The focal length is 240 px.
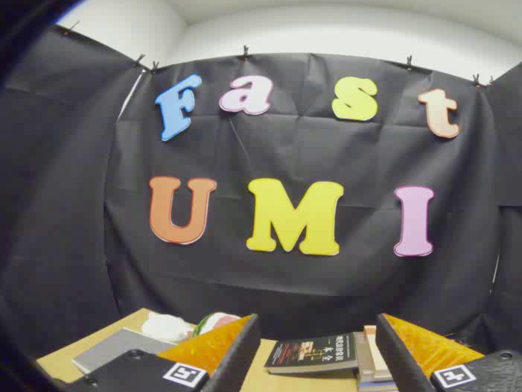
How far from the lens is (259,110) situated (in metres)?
1.002

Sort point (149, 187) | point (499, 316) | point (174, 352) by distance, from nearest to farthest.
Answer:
point (174, 352)
point (499, 316)
point (149, 187)

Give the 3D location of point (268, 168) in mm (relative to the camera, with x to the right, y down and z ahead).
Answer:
(26, -122, 942)

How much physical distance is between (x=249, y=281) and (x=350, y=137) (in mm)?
762

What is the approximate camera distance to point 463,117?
0.760 metres

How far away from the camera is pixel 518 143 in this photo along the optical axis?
52.9 cm

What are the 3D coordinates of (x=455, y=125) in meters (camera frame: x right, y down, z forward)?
(0.830, -0.394, 0.769)

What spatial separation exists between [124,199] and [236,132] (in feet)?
2.210

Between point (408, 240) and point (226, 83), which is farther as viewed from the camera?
point (226, 83)

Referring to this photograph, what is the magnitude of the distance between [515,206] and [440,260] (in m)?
0.432

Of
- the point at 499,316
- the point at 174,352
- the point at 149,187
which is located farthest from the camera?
the point at 149,187

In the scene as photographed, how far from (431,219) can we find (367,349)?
606mm

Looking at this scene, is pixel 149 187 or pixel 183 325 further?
pixel 149 187

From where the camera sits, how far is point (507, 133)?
1.945ft

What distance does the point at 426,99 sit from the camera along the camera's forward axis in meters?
0.822

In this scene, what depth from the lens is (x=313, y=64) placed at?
99.3 cm

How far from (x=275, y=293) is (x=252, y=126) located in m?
0.777

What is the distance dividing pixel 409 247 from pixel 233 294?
2.366 ft

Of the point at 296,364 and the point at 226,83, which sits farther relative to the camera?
the point at 226,83

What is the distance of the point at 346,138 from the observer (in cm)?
88.5

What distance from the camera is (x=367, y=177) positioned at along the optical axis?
0.845 m

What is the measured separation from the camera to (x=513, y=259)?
49.6 cm

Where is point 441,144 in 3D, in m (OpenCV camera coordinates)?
(0.736, -0.270, 0.783)
